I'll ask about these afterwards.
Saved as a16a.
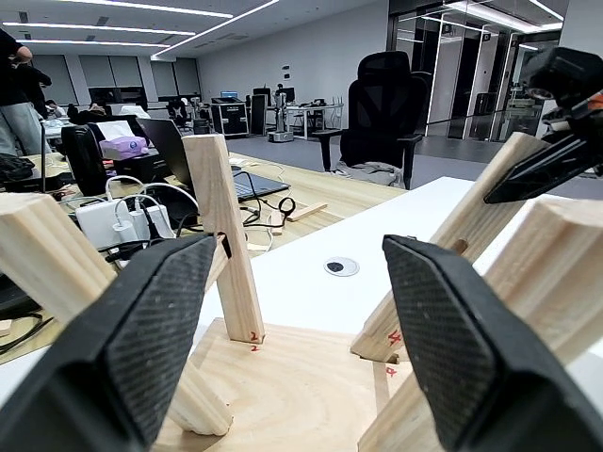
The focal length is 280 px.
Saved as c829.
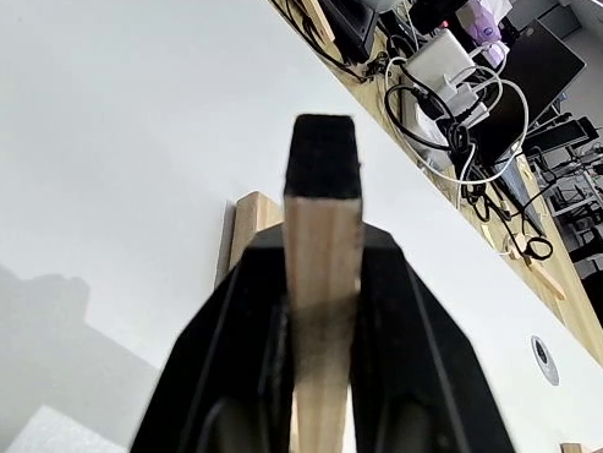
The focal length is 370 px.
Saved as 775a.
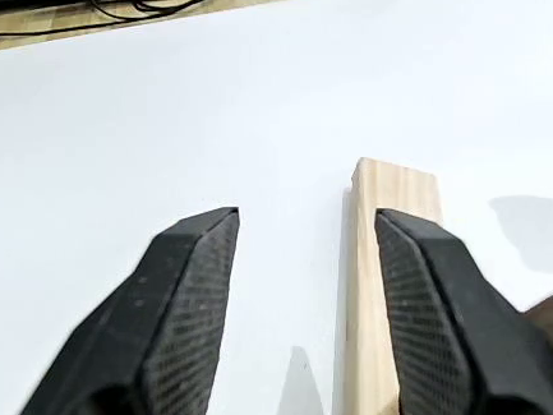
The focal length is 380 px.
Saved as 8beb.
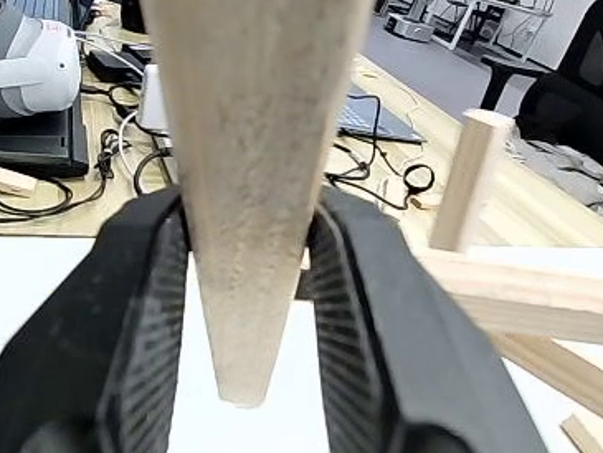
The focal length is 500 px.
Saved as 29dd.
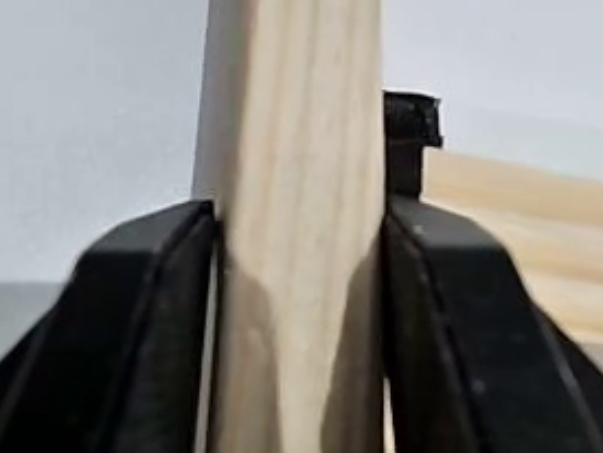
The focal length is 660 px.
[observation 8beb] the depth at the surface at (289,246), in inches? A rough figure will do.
3 in
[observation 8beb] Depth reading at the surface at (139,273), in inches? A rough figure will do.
3 in
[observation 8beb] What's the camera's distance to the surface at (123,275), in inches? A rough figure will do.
3 in
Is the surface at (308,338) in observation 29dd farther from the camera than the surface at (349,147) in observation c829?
Yes
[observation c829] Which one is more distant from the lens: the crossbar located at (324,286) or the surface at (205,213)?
The surface at (205,213)
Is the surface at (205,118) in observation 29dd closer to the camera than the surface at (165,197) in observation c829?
Yes
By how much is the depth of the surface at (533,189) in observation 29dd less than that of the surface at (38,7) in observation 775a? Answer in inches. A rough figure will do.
12 in
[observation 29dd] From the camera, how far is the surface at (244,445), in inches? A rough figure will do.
3 in
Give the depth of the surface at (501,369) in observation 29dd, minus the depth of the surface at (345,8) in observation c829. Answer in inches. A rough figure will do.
-17 in
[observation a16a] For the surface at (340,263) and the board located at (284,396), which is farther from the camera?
The surface at (340,263)
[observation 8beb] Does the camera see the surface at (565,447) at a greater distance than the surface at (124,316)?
Yes
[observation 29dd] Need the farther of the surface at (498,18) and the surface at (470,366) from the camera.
The surface at (498,18)
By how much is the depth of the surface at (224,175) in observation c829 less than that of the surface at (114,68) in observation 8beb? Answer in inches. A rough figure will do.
21 in
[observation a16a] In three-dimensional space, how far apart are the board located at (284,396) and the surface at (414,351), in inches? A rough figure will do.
8 in
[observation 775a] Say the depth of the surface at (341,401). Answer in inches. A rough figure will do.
5 in
